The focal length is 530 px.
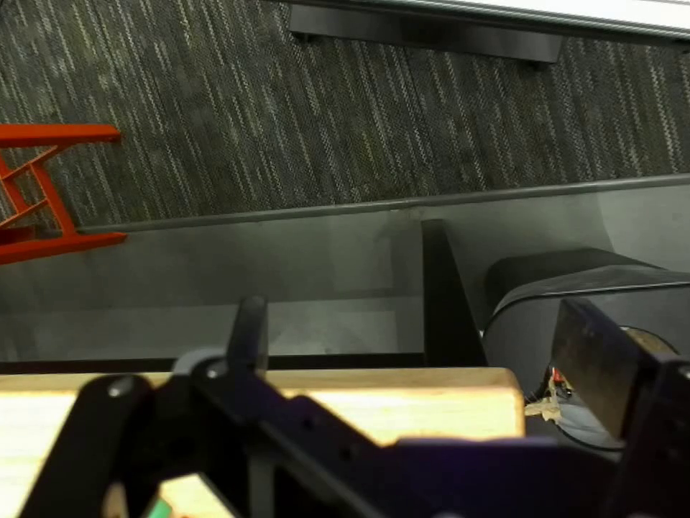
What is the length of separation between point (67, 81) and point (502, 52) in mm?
1077

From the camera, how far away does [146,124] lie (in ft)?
4.408

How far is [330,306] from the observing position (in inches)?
54.21

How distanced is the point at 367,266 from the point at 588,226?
519mm

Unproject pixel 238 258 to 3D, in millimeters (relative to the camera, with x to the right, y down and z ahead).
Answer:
(-283, -1, 1389)

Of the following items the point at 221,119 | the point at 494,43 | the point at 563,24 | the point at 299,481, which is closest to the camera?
the point at 299,481

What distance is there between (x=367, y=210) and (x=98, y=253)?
77.1cm

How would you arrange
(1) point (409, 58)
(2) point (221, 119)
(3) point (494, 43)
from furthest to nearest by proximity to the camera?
(2) point (221, 119), (1) point (409, 58), (3) point (494, 43)

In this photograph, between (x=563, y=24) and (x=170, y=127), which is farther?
(x=170, y=127)

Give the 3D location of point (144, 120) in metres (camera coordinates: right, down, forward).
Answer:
(-0.520, -0.359, 1.342)

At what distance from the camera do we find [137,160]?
4.508 feet

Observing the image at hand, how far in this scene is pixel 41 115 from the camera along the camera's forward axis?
1.382 meters

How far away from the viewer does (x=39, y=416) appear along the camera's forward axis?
0.394 meters

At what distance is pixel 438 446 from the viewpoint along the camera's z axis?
0.319 feet

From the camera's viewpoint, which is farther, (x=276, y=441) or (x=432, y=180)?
(x=432, y=180)

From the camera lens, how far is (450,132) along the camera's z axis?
1246 mm

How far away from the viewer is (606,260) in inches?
44.61

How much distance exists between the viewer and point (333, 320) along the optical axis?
1.383 metres

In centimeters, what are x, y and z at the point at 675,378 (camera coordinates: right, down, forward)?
(7.1, 2.6, 11.8)

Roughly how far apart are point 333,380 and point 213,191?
42.37 inches

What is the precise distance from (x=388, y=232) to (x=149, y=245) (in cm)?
65.4

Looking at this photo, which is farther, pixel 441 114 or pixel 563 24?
pixel 441 114

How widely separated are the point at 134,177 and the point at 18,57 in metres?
0.433
